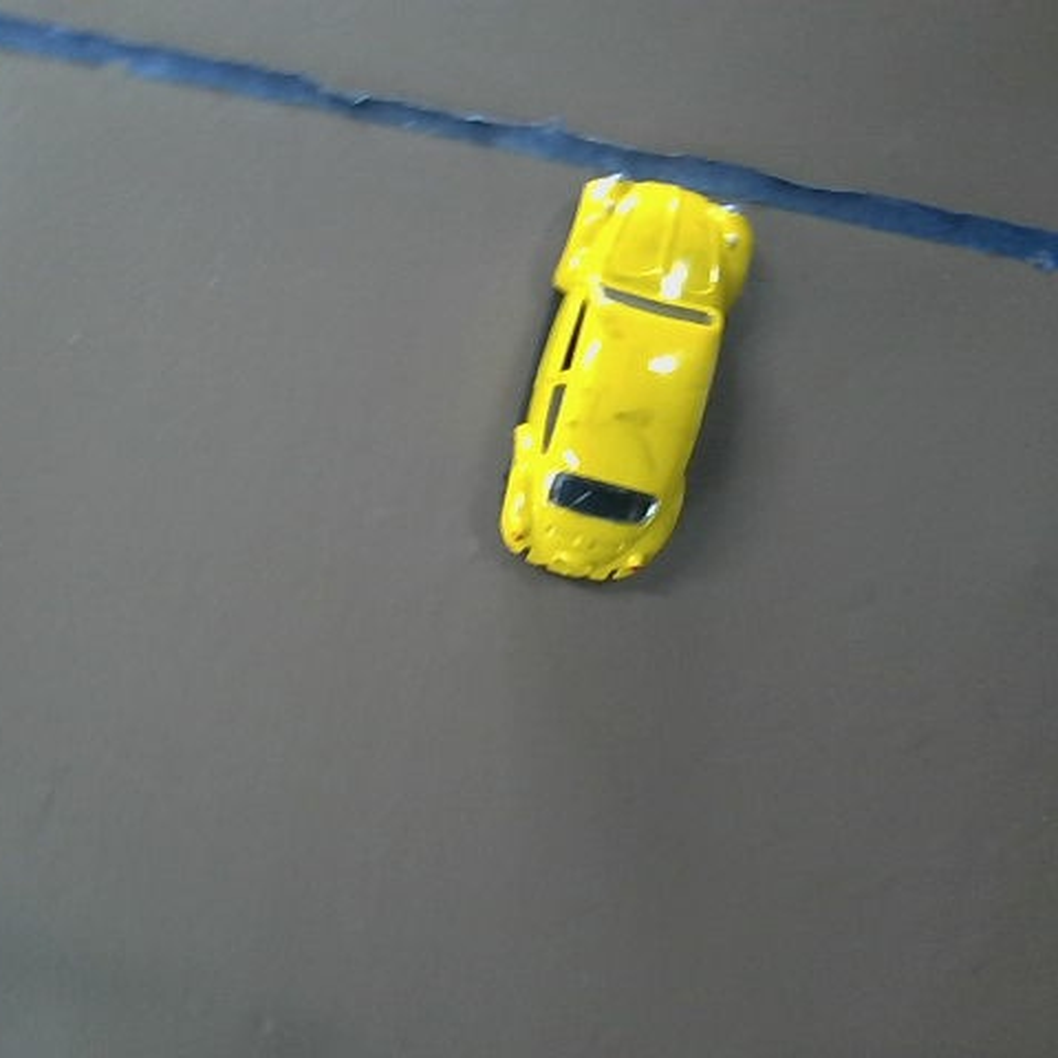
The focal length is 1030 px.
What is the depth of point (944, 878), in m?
0.295
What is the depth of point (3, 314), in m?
0.290
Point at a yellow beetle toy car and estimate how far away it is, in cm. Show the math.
Location: (651, 270)
Opposite edges: (566, 574), (675, 185)
Span in pixels = √((675 − 566)² + (574 − 185)²) = 404 px
Actual span ≈ 10.5 cm
Distance from the camera = focal length × actual span ÷ span in pixels = 1030 × 10.5 ÷ 404 = 26.8 cm
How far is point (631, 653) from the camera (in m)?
0.293
